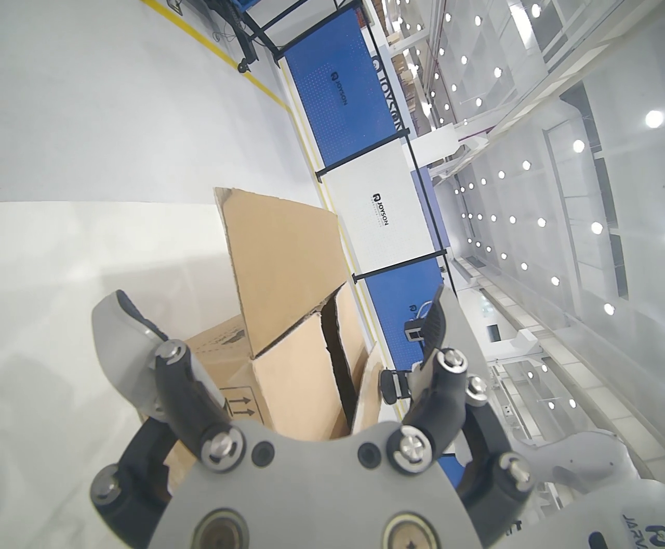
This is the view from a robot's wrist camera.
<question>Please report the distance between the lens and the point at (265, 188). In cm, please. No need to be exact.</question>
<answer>184 cm from the camera.</answer>
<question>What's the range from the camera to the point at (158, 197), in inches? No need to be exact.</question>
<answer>About 40 in.</answer>
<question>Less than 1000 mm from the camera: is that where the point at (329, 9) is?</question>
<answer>No.</answer>
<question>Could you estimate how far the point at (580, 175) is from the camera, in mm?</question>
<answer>Depth: 4009 mm.</answer>
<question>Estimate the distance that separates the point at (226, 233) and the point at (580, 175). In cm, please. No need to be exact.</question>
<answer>Close to 631 cm.</answer>
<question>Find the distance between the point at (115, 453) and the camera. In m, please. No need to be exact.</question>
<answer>Roughly 0.21 m.</answer>
